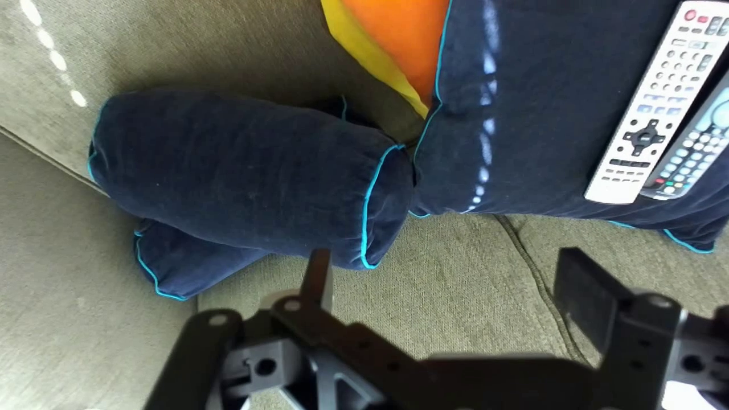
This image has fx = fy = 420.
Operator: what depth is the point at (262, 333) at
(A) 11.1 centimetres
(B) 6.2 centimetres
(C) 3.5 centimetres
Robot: (A)
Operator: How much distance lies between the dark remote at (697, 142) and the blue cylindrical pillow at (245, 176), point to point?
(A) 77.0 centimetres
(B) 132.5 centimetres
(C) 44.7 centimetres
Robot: (C)
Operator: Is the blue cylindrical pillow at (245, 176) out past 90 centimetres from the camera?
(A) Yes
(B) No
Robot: (B)
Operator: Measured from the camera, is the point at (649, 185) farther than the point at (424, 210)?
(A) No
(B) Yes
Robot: (A)
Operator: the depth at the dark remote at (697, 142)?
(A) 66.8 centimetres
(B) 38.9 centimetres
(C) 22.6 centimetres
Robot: (B)
